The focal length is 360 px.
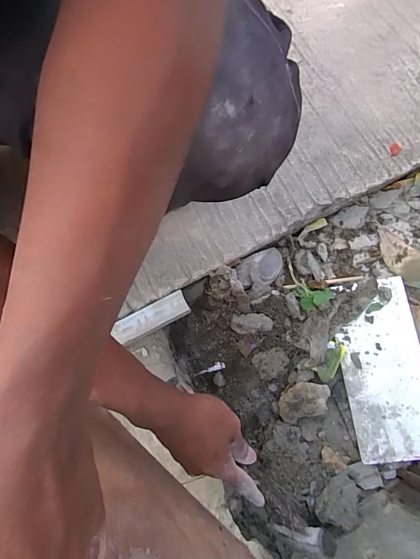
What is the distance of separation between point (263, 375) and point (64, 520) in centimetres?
38.4

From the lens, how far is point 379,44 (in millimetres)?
568

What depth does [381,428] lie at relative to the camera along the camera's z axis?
1.612 feet

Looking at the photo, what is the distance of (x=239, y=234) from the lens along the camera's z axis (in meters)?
0.503

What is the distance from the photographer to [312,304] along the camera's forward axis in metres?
0.523

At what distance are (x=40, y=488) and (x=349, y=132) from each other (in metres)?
0.564

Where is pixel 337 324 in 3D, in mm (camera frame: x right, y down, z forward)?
(181, 64, 514)

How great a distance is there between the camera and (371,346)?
1.678 feet

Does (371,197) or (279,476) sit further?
(371,197)

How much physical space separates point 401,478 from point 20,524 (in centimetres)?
51.0

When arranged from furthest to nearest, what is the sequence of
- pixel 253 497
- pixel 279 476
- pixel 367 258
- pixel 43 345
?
pixel 367 258, pixel 279 476, pixel 253 497, pixel 43 345

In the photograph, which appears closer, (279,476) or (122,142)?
(122,142)

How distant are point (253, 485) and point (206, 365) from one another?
0.621ft

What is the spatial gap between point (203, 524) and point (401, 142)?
567 millimetres

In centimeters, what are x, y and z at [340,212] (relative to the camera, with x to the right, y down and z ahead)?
(21.1, -10.8, 58.4)

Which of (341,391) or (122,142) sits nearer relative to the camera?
(122,142)

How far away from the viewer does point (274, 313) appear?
20.46 inches

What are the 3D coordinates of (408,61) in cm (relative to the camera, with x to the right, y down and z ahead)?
(30.8, -34.0, 56.2)

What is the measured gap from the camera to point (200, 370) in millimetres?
540

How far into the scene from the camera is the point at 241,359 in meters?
0.540

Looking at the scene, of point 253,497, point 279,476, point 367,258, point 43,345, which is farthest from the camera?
point 367,258

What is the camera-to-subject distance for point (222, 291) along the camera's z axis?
1.603 feet

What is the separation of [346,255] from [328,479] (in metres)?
0.325
